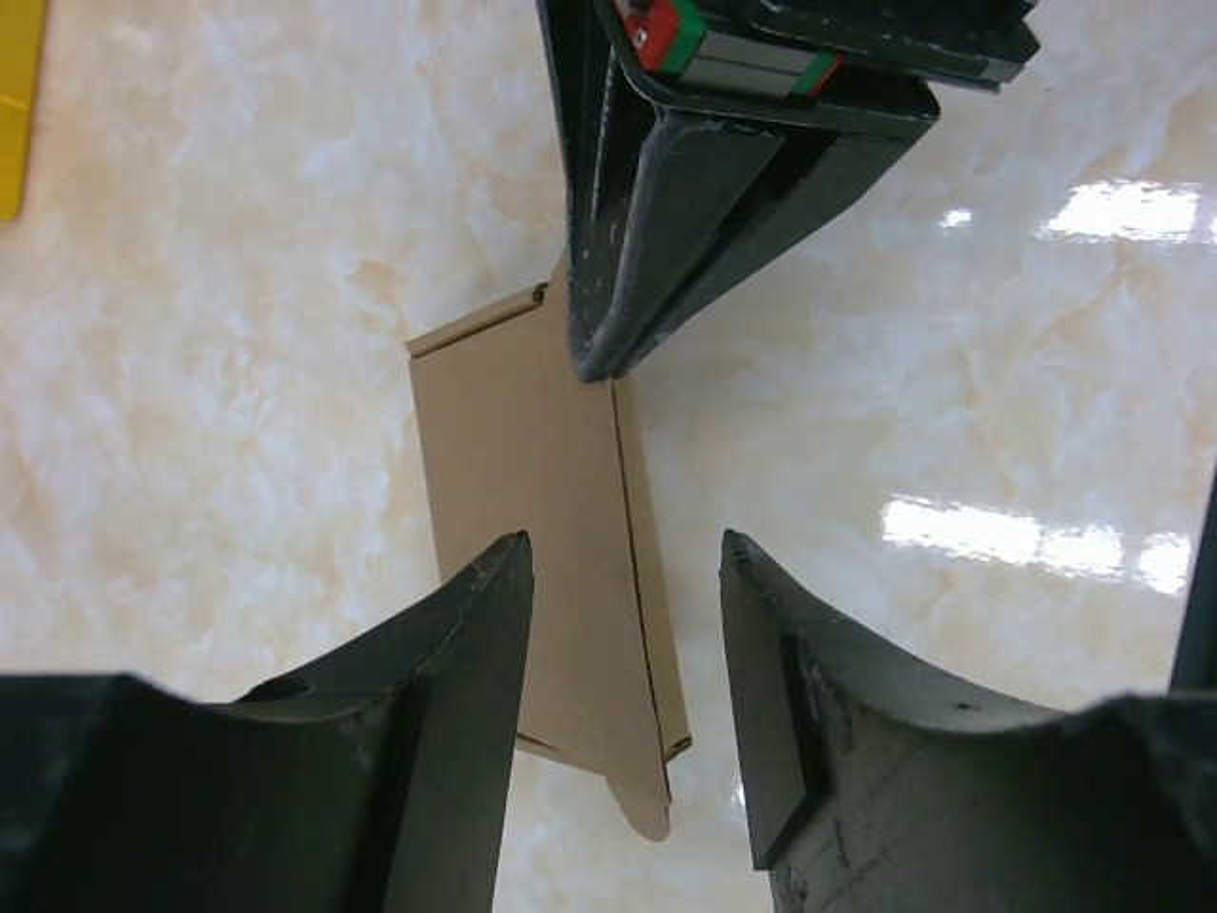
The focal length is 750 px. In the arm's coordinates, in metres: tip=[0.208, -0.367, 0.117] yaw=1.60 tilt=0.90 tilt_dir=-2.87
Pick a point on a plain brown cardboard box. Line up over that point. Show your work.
Plain brown cardboard box: pixel (529, 447)
Spot straight below the gripper: (719, 513)
Gap right in the picture: about -0.042 m
Gap up in the picture: about 0.022 m
Picture right, in the arm's axes = (cos(yaw), sin(yaw)) = (cos(1.60), sin(1.60)) = (-0.029, 1.000)
Picture up, in the arm's axes = (-sin(yaw), cos(yaw)) = (-1.000, -0.029)
Move = gap right * picture right + gap up * picture up = -0.042 * (-0.029, 1.000) + 0.022 * (-1.000, -0.029) = (-0.021, -0.043) m
Target = tip + move = (0.208, -0.367) + (-0.021, -0.043) = (0.187, -0.410) m
Distance to move = sqrt((-0.021)^2 + (-0.043)^2) = 0.048 m
Already lined up (within 0.02 m)? 0.048 >= 0.02, so no
